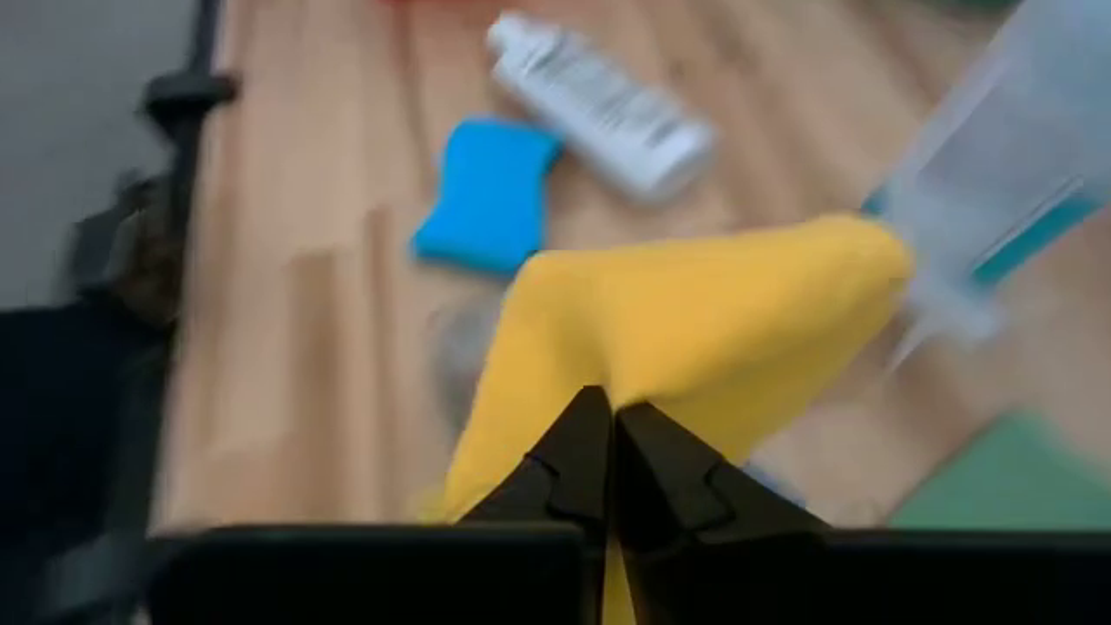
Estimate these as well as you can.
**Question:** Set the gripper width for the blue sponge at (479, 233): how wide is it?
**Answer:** Around 6.1 centimetres across.

